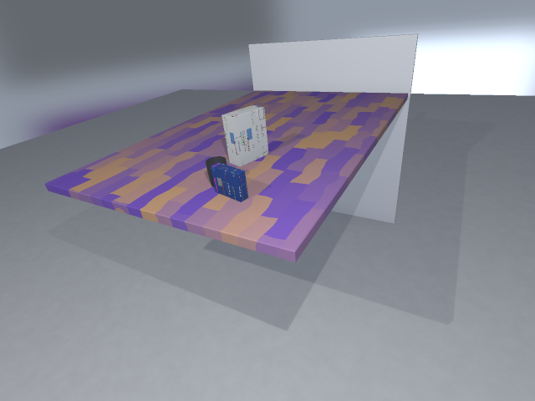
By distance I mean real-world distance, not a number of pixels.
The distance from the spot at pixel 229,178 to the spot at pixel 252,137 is 24.9 centimeters.
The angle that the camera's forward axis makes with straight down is 60 degrees.
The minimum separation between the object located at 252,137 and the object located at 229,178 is 13.9 centimeters.
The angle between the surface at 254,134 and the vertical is 0 degrees.
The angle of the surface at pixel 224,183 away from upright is 0 degrees.
